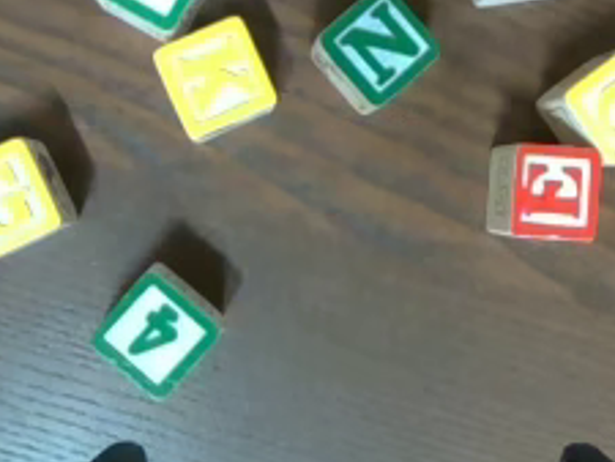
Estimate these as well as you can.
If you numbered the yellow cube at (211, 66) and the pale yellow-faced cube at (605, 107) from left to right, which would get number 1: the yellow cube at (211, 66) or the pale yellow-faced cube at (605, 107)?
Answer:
the yellow cube
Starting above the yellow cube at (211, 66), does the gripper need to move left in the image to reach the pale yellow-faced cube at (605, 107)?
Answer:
no
